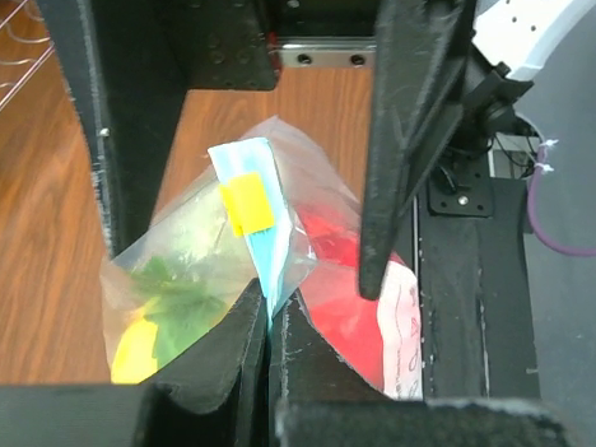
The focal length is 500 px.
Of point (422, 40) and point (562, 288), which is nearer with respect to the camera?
point (422, 40)

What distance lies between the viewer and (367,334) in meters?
0.194

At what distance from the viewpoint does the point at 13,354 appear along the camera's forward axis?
1.566 ft

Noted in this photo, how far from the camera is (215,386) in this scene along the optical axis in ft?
0.245

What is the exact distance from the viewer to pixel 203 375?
0.081 meters

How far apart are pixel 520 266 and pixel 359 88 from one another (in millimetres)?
282

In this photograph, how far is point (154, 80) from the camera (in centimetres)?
16.8

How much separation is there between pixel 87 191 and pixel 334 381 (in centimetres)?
53.2

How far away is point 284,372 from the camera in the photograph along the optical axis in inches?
3.21

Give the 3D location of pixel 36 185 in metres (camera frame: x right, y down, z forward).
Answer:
(-0.292, -0.043, 0.551)

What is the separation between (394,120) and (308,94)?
0.503 metres

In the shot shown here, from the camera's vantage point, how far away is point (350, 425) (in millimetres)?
33

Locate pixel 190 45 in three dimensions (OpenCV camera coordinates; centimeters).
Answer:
(-3.8, -6.3, 17.5)

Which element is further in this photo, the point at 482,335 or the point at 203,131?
the point at 203,131

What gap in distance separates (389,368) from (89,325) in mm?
381

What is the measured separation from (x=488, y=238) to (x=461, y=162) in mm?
92

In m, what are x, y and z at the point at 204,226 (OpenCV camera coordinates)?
(-0.029, 0.001, 0.152)

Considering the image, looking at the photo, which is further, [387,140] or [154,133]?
[154,133]

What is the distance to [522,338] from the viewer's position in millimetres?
488

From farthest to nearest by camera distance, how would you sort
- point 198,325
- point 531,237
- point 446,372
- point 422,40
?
point 531,237 → point 446,372 → point 198,325 → point 422,40

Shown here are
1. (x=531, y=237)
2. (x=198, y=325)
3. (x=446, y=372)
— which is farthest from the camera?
(x=531, y=237)

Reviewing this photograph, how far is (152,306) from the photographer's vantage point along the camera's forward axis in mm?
164

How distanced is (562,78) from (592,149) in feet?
0.355
